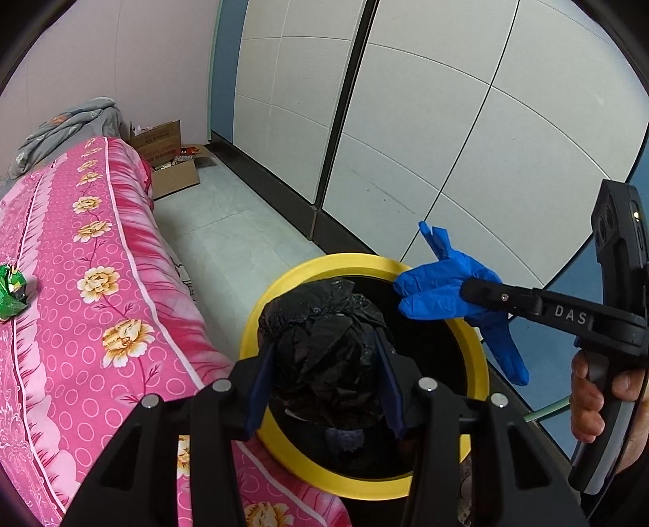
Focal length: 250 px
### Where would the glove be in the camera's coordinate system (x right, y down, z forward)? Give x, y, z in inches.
(3.3, 0.4, 7.5)

